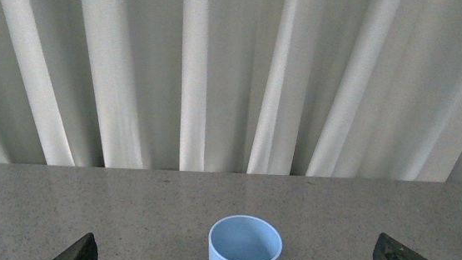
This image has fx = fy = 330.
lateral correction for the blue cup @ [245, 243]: right
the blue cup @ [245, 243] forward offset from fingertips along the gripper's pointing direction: 232 millimetres
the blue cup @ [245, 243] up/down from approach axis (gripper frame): down: 205 millimetres
